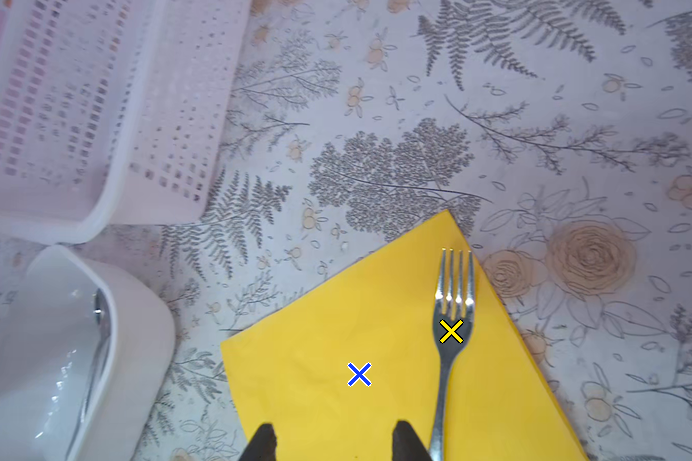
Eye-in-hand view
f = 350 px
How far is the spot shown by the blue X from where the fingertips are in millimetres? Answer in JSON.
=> {"estimate_mm": 136}
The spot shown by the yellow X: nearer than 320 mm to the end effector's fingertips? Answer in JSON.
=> {"estimate": true}
